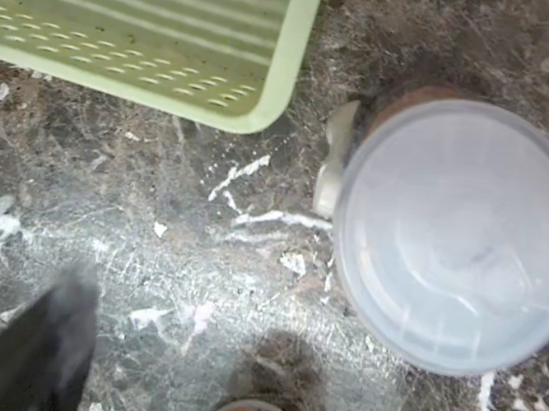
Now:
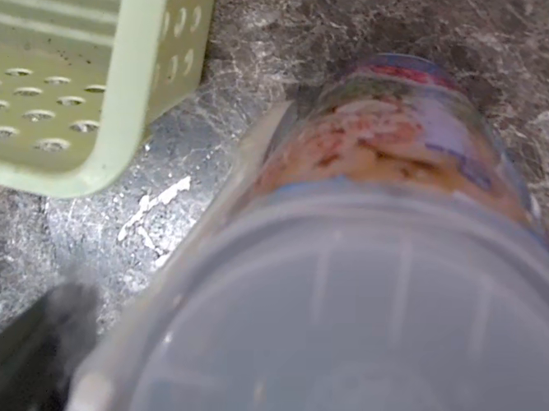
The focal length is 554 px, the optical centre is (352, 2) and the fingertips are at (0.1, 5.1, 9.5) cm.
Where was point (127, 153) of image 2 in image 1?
[280, 109]
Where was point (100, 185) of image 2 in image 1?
[260, 126]
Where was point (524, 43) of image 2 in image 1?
[523, 78]
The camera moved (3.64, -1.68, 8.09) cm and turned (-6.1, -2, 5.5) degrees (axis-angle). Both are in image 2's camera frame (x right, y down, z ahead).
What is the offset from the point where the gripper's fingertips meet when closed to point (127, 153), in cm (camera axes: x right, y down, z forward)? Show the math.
In image 1: (280, 109)
Lens distortion: small
Corrected for the turn = (280, 109) rotated by (6.1, 2, -5.5) degrees = (308, 54)
Shift in x = 308 - 127 = 181 px
Pixels from centre = 308 - 352 = -44 px
Depth = (focal length · move right - pixels from centre · move ahead) / shift = (554 · 3.64 - (-44) · 8.09) / 181 = (2016.56 - (-355.96)) / 181 = 2372.52 / 181 = 13.1 cm
Right of the camera ≈ -5.3 cm
Down from the camera ≈ 3.3 cm
Offset = (right, down, depth) - fingertips = (-5.3, 3.3, 13.1) - (0.1, 5.1, 9.5) = (-5.4, -1.8, 3.6) cm
Between the fingers? no
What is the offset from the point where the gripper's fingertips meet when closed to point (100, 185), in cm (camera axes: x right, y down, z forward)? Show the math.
In image 1: (260, 126)
Lens distortion: small
Corrected for the turn = (260, 126) rotated by (6.1, 2, -5.5) degrees = (290, 72)
Shift in x = 290 - 100 = 190 px
Pixels from centre = 290 - 352 = -62 px
Depth = (focal length · move right - pixels from centre · move ahead) / shift = (554 · 3.64 - (-62) · 8.09) / 190 = (2016.56 - (-501.58)) / 190 = 2518.14 / 190 = 13.3 cm
Right of the camera ≈ -6.1 cm
Down from the camera ≈ 4.1 cm
Offset = (right, down, depth) - fingertips = (-6.1, 4.1, 13.3) - (0.1, 5.1, 9.5) = (-6.2, -1.0, 3.8) cm
Between the fingers? no
